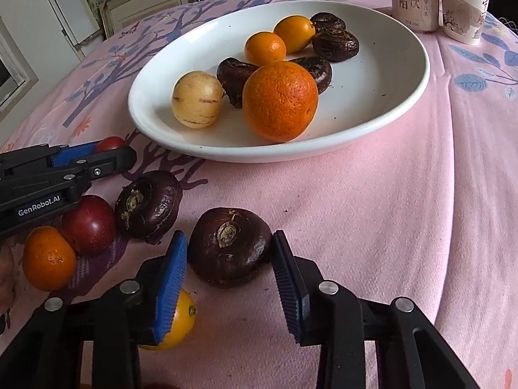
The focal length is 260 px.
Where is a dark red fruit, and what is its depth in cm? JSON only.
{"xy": [88, 224], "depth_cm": 13.9}
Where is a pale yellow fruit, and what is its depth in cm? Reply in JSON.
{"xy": [197, 99], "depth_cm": 16.5}
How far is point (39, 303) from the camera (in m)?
0.142
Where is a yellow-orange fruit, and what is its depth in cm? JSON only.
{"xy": [181, 320], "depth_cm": 9.8}
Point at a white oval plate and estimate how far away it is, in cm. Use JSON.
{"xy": [377, 94], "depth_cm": 16.3}
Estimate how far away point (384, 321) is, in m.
0.061
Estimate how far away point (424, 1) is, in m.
0.187
